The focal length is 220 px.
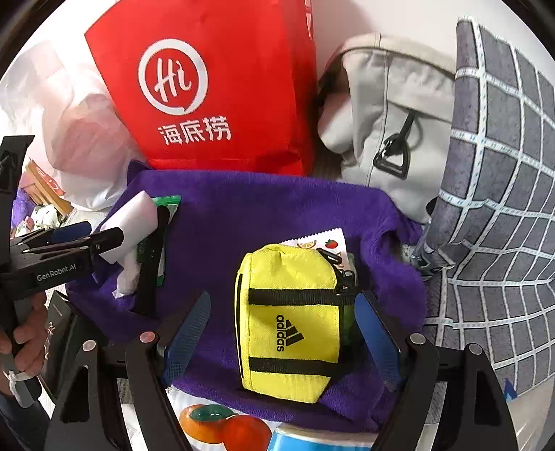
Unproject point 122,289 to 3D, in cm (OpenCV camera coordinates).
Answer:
(-16.6, 6.7, 18.8)

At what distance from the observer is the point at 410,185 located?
0.567 ft

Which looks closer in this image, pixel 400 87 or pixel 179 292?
pixel 400 87

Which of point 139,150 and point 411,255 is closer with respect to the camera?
point 411,255

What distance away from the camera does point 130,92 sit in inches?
6.86

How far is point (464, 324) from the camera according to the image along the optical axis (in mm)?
123

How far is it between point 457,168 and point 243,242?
0.642ft

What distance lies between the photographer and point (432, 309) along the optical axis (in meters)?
0.13

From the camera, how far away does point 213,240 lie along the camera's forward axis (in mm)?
228

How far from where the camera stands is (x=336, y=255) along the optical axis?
166 mm

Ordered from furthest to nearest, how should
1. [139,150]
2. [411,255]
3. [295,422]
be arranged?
[139,150] → [411,255] → [295,422]

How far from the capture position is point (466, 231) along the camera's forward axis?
0.389 feet

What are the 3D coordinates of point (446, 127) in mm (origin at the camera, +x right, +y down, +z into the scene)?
(133, -79, 126)

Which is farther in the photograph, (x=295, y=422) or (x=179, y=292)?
(x=179, y=292)

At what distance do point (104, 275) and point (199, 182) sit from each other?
173 mm

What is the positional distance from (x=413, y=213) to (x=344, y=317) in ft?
0.43

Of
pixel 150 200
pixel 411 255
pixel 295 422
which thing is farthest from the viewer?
pixel 150 200

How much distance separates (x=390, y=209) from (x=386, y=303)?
0.270 feet

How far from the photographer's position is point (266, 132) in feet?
0.64

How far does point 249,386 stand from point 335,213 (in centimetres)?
16.3

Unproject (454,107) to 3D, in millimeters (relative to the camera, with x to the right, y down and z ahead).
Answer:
(114, -78, 94)

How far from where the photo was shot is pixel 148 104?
0.19 metres

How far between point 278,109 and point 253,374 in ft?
0.68
